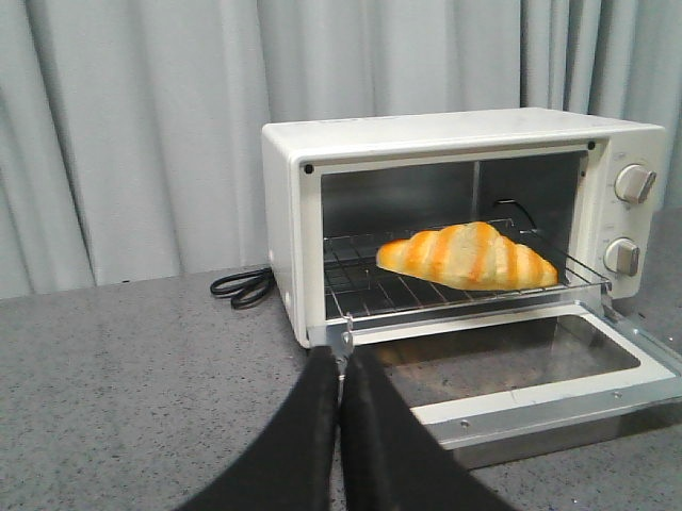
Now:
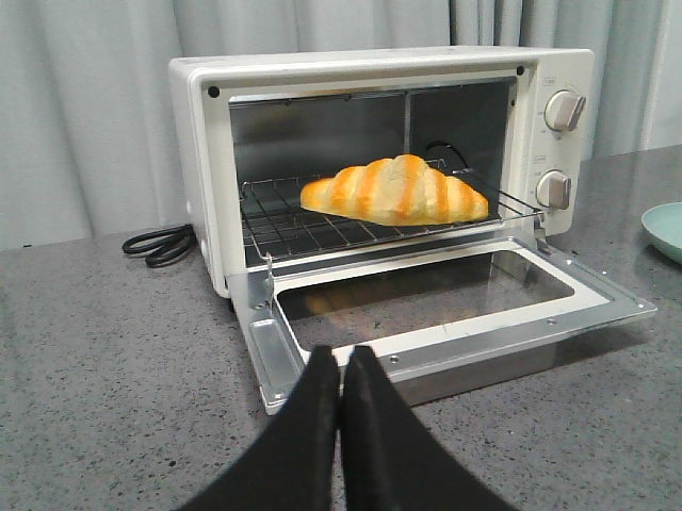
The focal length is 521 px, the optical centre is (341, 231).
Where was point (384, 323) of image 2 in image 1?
[451, 380]
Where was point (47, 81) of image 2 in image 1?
[153, 138]
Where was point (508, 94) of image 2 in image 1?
[579, 165]
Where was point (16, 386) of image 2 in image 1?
[126, 420]
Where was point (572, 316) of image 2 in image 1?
[637, 390]
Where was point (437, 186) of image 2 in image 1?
[507, 255]
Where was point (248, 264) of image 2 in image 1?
[327, 316]
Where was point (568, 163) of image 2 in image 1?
[637, 231]
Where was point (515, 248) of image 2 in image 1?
[581, 313]
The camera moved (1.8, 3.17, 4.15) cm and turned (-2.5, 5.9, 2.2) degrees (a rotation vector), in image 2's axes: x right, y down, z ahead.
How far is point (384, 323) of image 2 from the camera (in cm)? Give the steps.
Match in image 1: (451, 380)
Lens distortion: small
Corrected for the turn = (451, 380) rotated by (2.5, -5.9, -2.2) degrees = (400, 350)
Parallax in y = 350 - 323 = 27 px
Pixels from centre = 350 - 231 = 119 px
Depth = (focal length * move down - pixels from centre * move ahead) / parallax = (521 * 3.17 - 119 * 4.15) / 27 = (1651.57 - 493.85) / 27 = 1157.72 / 27 = 42.9 cm
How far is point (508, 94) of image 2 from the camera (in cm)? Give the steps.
Match in image 1: (579, 165)
Lens distortion: small
Corrected for the turn = (579, 165) rotated by (2.5, -5.9, -2.2) degrees = (515, 137)
Parallax in y = 137 - 94 = 43 px
Pixels from centre = 137 - 231 = -94 px
Depth = (focal length * move down - pixels from centre * move ahead) / parallax = (521 * 3.17 - (-94) * 4.15) / 43 = (1651.57 - (-390.1)) / 43 = 2041.67 / 43 = 47.5 cm
